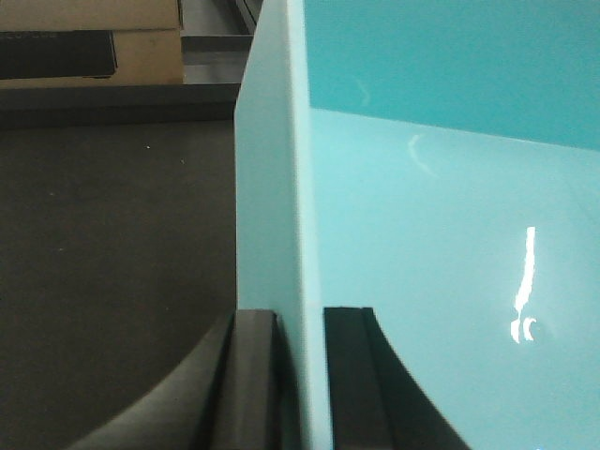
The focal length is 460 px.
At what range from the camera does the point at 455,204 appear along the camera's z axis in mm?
242

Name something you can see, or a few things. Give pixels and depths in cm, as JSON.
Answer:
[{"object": "dark grey belt", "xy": [112, 234], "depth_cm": 67.4}, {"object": "blue bin", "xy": [450, 234], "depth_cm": 23.6}]

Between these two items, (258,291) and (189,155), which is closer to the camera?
(258,291)

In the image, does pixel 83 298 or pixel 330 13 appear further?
pixel 83 298

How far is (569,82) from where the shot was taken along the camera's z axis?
249 mm

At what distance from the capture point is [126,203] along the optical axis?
2.374 feet

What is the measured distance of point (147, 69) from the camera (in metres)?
0.79

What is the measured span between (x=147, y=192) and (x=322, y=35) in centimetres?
59.0

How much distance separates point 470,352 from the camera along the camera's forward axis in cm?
21.9

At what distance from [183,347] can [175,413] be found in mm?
511

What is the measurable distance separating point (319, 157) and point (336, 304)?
75 millimetres

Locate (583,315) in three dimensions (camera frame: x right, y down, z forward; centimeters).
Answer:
(15.4, 5.8, 24.6)

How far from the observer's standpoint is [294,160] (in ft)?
0.36

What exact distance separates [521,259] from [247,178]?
0.500 feet

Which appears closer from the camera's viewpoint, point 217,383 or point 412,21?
point 217,383

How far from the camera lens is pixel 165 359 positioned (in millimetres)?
540

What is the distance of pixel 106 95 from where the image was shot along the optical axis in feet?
2.62

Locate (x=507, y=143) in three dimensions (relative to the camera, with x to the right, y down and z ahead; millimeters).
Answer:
(126, -36, 270)
